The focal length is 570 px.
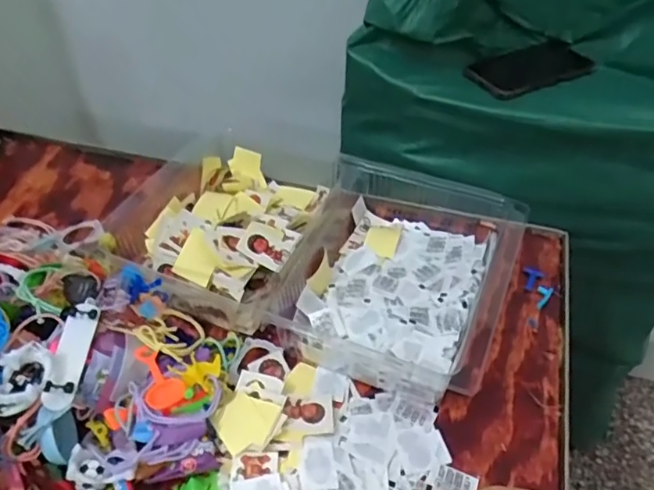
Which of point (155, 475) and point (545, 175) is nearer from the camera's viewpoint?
point (155, 475)

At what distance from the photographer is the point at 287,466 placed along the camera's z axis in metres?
0.372

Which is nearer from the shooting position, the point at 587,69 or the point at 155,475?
the point at 155,475

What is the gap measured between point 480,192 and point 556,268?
9.7 cm

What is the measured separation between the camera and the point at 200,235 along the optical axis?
1.535 feet

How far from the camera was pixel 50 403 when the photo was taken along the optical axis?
36.0 cm

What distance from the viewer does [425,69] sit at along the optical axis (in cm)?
66.6

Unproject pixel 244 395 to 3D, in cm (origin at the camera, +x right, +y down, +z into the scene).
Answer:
(-5.8, 10.7, 40.2)

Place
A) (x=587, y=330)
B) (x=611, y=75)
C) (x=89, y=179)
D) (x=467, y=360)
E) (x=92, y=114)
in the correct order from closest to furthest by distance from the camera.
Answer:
(x=467, y=360) < (x=89, y=179) < (x=611, y=75) < (x=587, y=330) < (x=92, y=114)

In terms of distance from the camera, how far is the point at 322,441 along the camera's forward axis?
386mm

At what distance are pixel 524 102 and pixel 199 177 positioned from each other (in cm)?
37.7

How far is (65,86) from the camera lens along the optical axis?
3.570ft

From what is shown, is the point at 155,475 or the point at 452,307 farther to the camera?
the point at 452,307

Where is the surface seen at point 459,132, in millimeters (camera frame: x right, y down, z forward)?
(157, -135, 679)

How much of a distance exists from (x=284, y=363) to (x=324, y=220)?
149mm

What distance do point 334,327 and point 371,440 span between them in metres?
0.096

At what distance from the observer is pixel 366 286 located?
0.484m

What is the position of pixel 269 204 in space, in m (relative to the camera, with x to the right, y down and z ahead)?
(-0.056, -0.039, 0.552)

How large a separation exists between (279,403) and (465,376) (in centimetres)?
14.2

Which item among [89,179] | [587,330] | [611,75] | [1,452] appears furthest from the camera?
[587,330]

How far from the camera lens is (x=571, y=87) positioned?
0.677 meters

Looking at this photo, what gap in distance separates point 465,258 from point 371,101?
30.4 cm

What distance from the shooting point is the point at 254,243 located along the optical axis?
1.521ft
